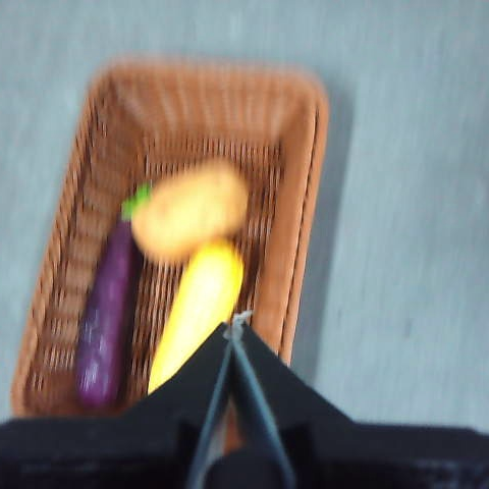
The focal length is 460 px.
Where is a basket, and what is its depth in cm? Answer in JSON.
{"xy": [156, 117], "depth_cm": 41.0}
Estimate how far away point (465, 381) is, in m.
0.35
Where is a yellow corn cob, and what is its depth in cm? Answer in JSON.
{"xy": [211, 282], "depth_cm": 33.5}
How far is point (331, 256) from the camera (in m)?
0.38
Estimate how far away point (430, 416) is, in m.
0.35
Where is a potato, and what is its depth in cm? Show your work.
Pixel: (197, 206)
Opposite edges: (136, 241), (243, 180)
Size in the image = √((243 − 136)² + (241 − 180)²) = 123 px
Physical size ≈ 9.3 cm
Depth = focal length × physical size ÷ size in the image = 460 × 9.3 ÷ 123 = 34.8 cm
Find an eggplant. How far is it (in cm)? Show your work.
Pixel: (106, 320)
Opposite edges: (96, 406), (120, 219)
Size in the image = √((120 − 96)² + (406 − 219)²) = 189 px
Physical size ≈ 14.3 cm
Depth = focal length × physical size ÷ size in the image = 460 × 14.3 ÷ 189 = 34.8 cm
